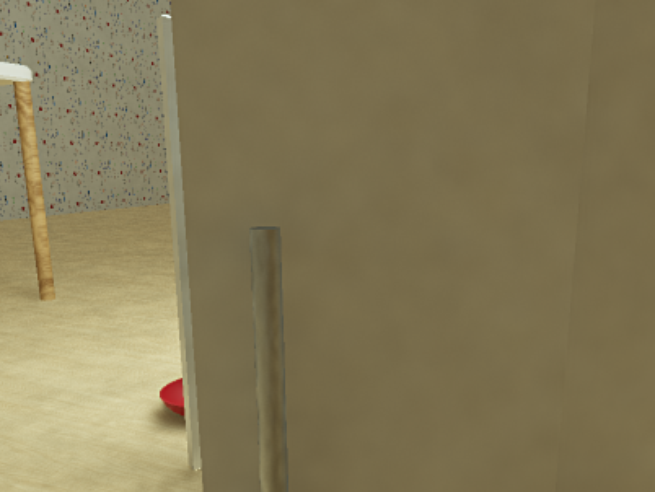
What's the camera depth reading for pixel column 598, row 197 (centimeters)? 28.2 cm
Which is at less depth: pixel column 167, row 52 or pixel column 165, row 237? pixel column 167, row 52
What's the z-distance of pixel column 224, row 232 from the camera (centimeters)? 24.4 cm
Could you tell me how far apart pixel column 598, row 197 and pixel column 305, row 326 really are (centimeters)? 15.6 cm
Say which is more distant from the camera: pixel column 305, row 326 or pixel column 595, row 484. pixel column 595, row 484
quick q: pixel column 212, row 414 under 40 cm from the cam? yes
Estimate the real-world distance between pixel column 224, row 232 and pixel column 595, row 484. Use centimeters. 24.4 cm
